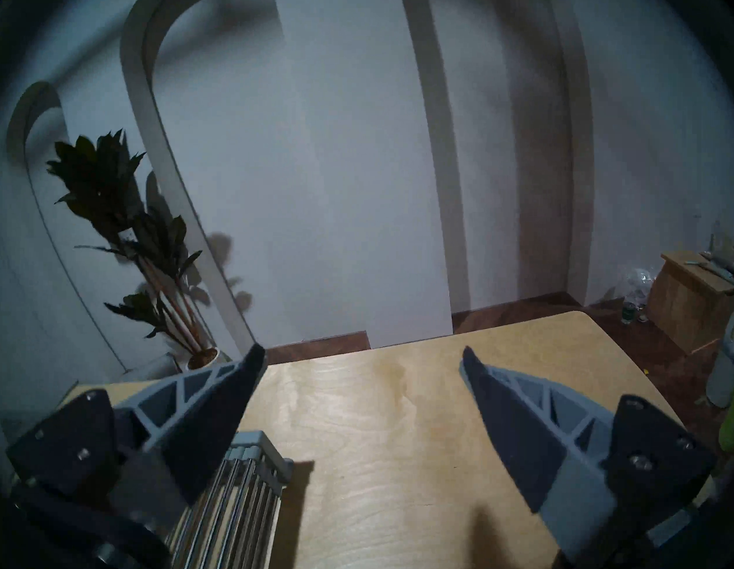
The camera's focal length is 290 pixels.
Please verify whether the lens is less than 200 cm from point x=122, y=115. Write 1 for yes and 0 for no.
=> 1
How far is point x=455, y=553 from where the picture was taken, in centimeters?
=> roughly 22.0 cm
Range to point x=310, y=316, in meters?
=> roughly 1.822 m
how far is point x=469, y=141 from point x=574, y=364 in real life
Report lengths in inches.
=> roughly 52.0 in
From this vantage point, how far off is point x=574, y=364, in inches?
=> roughly 14.6 in
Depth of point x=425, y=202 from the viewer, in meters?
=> roughly 1.313 m
